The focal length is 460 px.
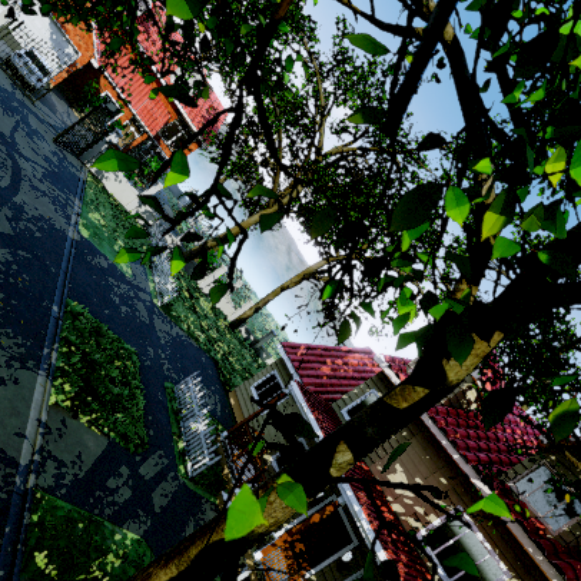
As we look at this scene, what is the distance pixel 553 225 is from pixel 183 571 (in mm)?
6703

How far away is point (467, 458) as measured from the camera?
38.8 feet

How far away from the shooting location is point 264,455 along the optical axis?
15794 millimetres

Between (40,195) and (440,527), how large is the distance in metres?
16.5

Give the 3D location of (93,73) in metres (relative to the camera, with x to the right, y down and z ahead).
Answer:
(-13.66, -14.82, 34.01)

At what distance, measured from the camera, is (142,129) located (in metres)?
36.4

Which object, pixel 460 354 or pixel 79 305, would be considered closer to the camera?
pixel 460 354

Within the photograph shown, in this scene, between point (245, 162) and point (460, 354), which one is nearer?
point (460, 354)

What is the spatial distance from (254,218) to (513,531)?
2245 cm

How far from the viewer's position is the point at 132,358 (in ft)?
44.5

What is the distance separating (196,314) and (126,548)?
17056 mm

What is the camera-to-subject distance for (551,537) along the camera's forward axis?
9863 mm

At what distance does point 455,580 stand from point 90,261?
14943 mm

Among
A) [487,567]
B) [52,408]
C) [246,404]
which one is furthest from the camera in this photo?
[246,404]

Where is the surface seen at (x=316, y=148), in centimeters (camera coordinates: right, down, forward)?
(164, -852, 2907)

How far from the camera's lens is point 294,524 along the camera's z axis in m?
13.3

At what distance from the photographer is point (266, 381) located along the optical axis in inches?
790

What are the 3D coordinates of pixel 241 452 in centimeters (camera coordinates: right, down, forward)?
(-156, 516, 1399)

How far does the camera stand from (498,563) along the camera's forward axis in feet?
32.8

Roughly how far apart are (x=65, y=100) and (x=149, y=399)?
2750 centimetres

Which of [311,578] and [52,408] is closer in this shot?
[52,408]

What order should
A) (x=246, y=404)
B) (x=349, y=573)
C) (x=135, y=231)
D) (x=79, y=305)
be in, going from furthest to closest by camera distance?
(x=246, y=404) → (x=79, y=305) → (x=349, y=573) → (x=135, y=231)

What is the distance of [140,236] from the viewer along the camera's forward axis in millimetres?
2278
